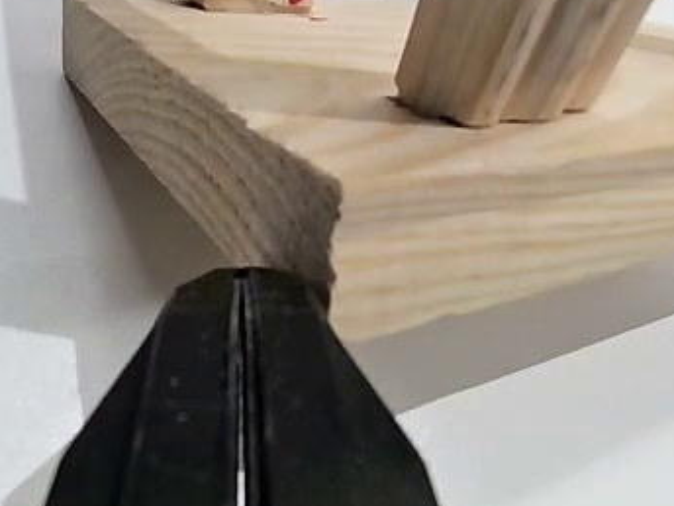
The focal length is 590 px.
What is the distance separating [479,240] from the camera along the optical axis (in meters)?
0.100

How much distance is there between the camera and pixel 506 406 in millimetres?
172

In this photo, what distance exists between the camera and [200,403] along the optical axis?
63 mm

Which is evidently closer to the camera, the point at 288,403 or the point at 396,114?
the point at 288,403

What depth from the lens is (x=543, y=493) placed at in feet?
0.524

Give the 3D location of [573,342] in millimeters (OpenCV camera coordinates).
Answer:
(73, 28, 199)

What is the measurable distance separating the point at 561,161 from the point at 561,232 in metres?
0.014

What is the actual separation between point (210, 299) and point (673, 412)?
173mm

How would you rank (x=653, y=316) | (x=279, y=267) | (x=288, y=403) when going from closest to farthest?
(x=288, y=403), (x=279, y=267), (x=653, y=316)

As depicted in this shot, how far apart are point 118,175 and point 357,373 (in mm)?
115

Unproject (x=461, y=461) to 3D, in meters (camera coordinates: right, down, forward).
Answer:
(0.031, 0.052, 0.154)

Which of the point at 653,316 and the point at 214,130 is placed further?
the point at 653,316

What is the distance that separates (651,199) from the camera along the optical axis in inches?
4.85

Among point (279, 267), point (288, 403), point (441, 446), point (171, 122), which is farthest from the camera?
point (441, 446)

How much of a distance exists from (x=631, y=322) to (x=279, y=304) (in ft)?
0.573

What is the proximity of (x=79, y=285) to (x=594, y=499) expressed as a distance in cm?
14.3

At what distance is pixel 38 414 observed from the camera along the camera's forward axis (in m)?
0.115

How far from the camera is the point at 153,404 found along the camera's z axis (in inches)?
2.42

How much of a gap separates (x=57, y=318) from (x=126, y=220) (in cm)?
3.5

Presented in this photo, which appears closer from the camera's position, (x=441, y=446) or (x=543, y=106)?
(x=543, y=106)

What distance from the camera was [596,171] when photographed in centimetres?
10.9

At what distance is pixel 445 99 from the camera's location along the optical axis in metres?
0.110

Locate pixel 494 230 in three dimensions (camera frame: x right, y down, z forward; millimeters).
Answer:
(25, -4, 101)
